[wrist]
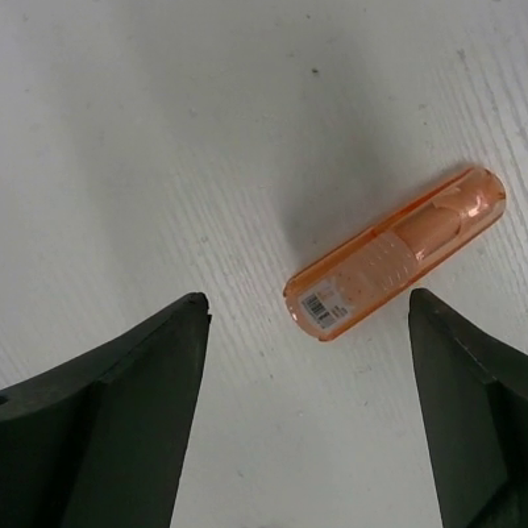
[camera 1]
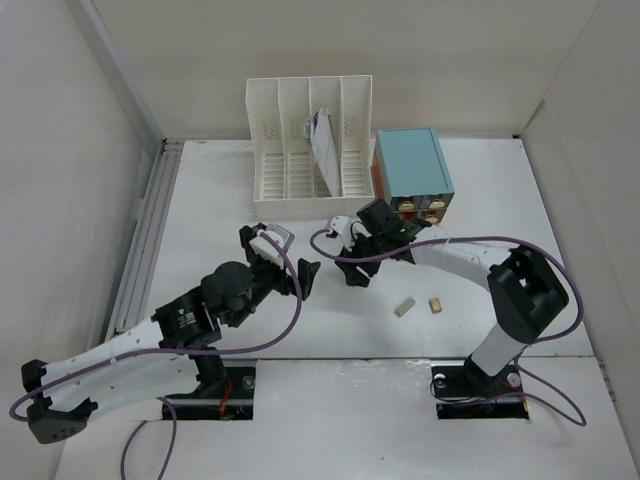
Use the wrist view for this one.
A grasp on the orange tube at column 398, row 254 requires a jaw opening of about 1 in.
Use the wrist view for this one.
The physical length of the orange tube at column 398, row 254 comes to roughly 3 in.
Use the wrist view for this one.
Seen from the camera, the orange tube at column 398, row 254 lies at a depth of 7 in.
